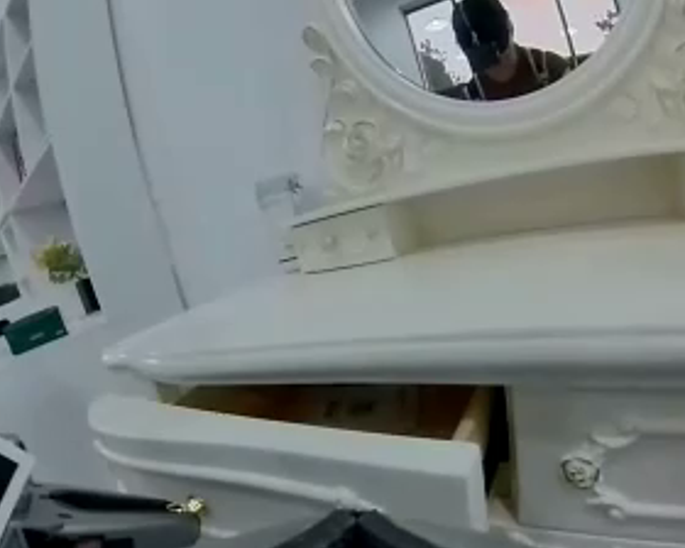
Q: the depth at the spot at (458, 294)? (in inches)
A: Roughly 10 in.
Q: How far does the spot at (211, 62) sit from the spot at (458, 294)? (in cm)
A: Roughly 83 cm.
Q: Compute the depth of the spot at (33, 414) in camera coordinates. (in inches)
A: Roughly 27 in.
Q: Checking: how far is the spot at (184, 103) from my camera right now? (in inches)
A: Roughly 34 in.
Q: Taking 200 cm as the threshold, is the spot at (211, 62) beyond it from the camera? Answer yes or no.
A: No.
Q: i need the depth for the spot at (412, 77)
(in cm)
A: Roughly 57 cm.
